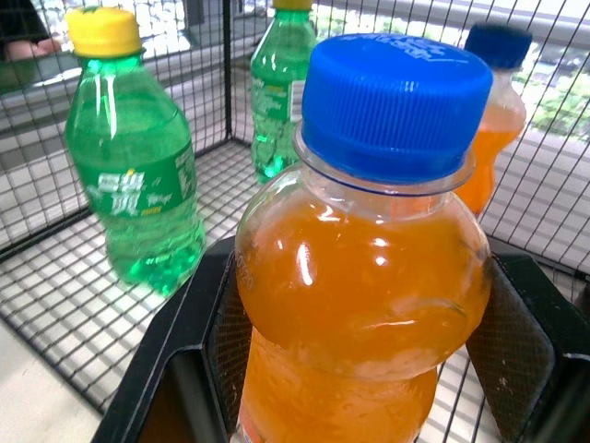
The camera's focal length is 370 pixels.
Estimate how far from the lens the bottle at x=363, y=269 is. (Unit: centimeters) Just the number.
6.4
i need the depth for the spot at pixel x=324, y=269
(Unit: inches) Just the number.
2.6
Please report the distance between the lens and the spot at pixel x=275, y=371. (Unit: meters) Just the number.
0.093
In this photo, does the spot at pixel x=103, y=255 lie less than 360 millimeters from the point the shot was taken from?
Yep.
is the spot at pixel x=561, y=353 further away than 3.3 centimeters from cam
Yep.
